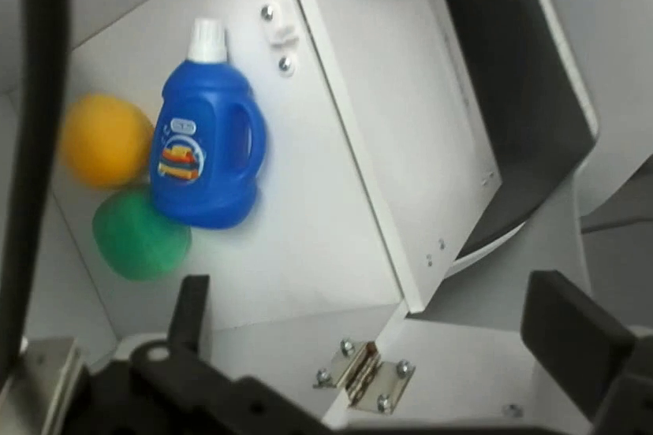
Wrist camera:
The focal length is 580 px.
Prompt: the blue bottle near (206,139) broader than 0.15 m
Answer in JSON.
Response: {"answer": false}

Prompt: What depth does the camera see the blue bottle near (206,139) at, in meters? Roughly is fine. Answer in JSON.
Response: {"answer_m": 0.34}

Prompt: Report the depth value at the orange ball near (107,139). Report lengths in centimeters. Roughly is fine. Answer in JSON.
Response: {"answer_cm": 37}

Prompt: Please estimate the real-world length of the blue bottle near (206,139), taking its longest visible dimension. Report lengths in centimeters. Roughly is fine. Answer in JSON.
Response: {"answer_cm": 11}

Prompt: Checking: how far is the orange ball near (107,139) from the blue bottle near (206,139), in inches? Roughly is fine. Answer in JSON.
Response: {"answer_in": 3}

